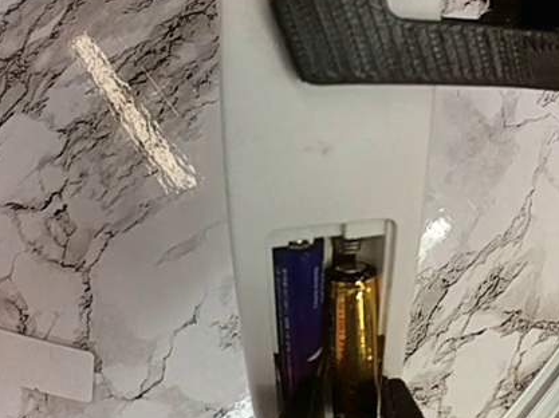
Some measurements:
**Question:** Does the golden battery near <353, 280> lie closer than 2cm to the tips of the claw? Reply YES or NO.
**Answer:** NO

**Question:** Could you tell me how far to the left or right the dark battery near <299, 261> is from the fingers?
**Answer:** 1.0cm to the left

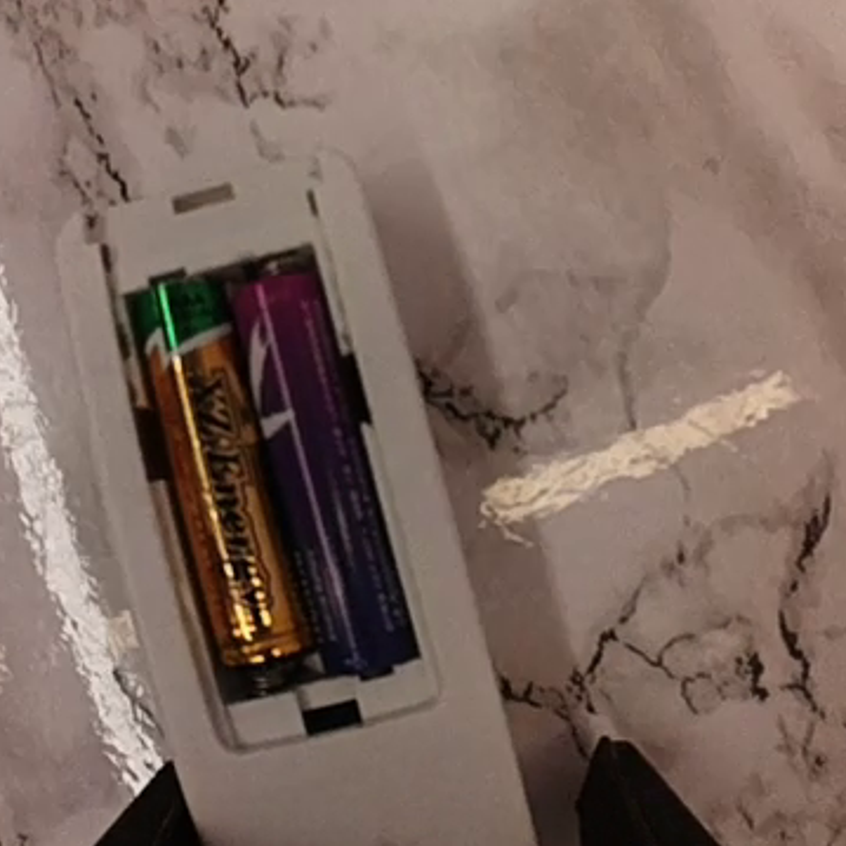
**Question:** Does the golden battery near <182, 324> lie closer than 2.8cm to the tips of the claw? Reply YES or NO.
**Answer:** NO

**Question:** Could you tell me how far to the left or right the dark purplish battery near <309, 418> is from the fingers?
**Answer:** 1.0cm to the left

